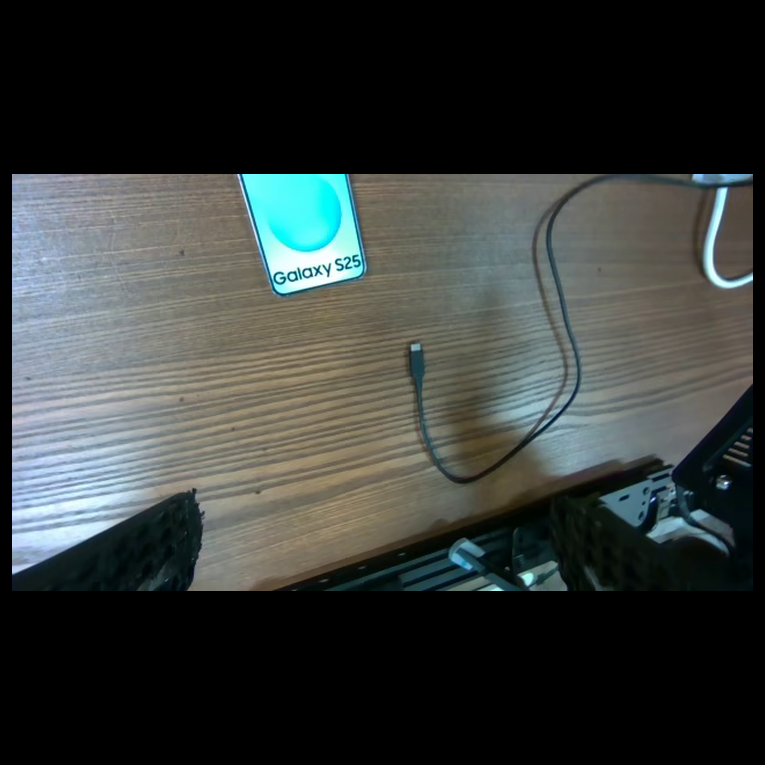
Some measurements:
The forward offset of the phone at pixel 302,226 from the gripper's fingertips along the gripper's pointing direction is 20.5 centimetres.
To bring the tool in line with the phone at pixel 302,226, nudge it left.
